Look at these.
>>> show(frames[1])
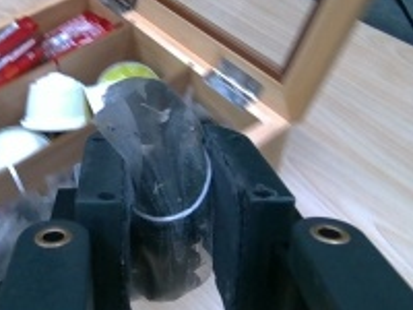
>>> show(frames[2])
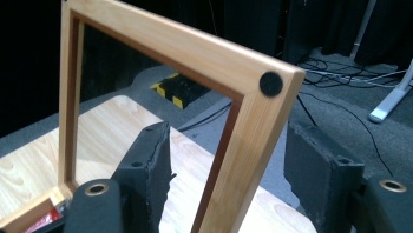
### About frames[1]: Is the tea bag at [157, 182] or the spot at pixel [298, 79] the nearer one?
The tea bag at [157, 182]

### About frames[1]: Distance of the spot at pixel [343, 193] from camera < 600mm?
Yes

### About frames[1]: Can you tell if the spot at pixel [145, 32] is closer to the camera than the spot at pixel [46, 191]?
No

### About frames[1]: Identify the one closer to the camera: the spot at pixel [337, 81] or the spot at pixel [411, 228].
The spot at pixel [411, 228]

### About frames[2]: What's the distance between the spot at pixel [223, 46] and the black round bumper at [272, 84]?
Roughly 34mm

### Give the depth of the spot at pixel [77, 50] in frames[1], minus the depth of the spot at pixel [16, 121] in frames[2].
-1114mm

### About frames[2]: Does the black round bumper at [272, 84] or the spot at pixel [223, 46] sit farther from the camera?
The spot at pixel [223, 46]

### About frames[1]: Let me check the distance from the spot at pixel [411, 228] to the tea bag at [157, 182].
Roughly 280mm

